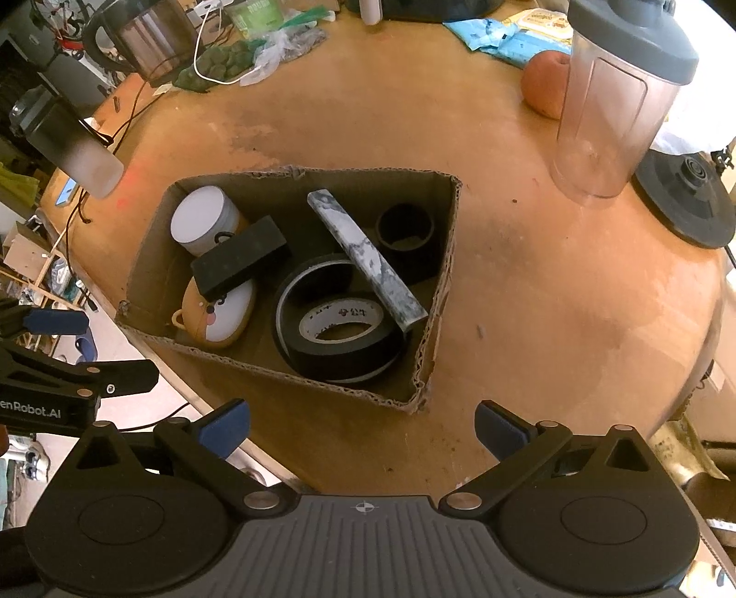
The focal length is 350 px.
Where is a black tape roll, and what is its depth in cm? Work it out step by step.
Pixel: (410, 245)
Edge pixels: (397, 204), (420, 281)
Apparent size = √((420 − 397)² + (281 − 204)²) = 80 px
Physical size ≈ 5.5 cm
Distance = focal length × physical size / apparent size = 350 × 5.5 / 80 = 24.1 cm
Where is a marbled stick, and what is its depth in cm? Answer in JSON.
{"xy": [389, 287], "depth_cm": 18.9}
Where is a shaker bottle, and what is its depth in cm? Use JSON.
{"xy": [606, 150], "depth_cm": 18.0}
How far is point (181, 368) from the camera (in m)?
0.275
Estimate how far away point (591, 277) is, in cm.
22.6
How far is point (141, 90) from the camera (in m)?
0.551
